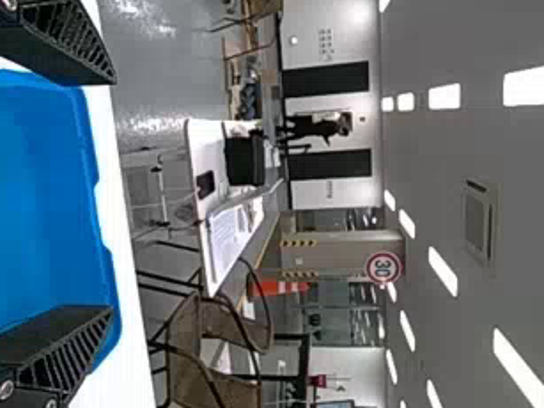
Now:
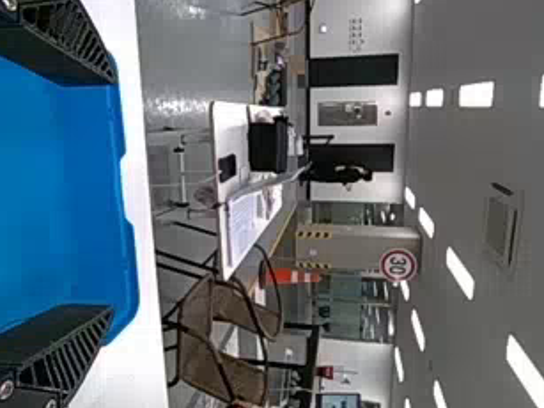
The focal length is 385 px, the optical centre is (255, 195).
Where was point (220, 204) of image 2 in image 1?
[201, 221]
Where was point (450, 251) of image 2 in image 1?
[432, 250]
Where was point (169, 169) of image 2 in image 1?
[148, 190]
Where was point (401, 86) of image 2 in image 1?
[373, 92]
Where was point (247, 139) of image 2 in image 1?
[223, 154]
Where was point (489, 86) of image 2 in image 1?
[456, 88]
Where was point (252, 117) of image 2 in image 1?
[227, 133]
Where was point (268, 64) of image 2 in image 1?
[241, 78]
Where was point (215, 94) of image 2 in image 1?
[190, 111]
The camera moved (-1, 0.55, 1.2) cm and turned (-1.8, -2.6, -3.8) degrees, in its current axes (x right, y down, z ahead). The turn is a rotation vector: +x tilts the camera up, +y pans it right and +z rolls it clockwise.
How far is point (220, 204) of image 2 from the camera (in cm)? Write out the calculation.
In image 1: (201, 221)
Lens distortion: small
With the camera's turn undone = (201, 221) rotated by (1.8, 2.6, 3.8) degrees = (218, 206)
Disparity in x = 218 - 220 = -2 px, too small to triangulate
Depth by eye ~ 123.1 cm
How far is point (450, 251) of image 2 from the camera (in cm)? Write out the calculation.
In image 1: (432, 250)
Lens distortion: small
With the camera's turn undone = (432, 250) rotated by (1.8, 2.6, 3.8) degrees = (449, 251)
Disparity in x = 449 - 450 = -1 px, too small to triangulate
Depth by eye ~ 566.8 cm
